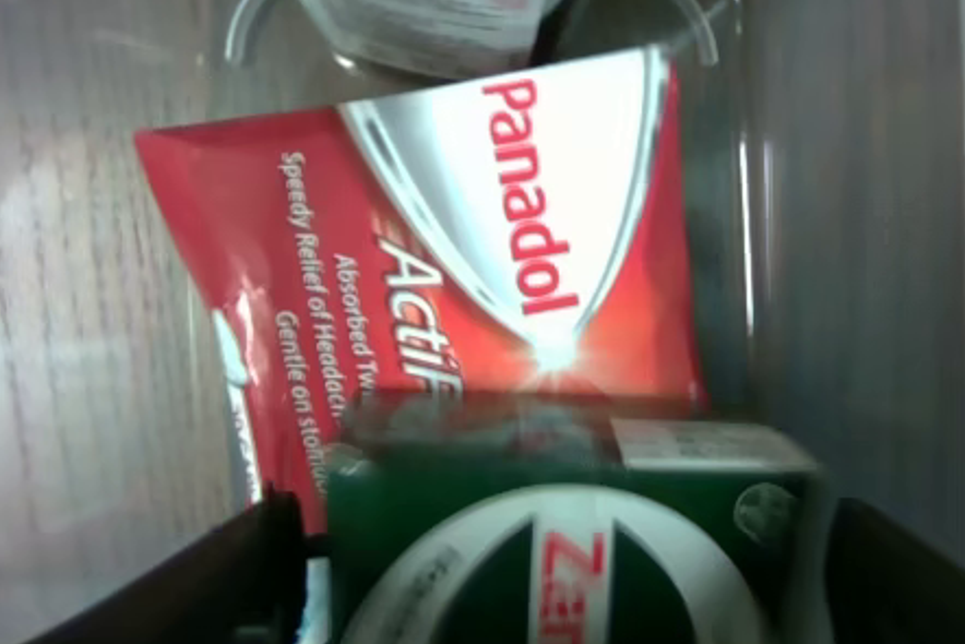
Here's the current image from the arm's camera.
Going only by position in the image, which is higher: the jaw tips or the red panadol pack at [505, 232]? The red panadol pack at [505, 232]
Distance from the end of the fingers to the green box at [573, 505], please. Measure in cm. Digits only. 2.2
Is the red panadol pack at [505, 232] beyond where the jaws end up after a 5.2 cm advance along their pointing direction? No
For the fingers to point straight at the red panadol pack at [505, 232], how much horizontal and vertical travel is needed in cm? 0.9 left, 3.6 up
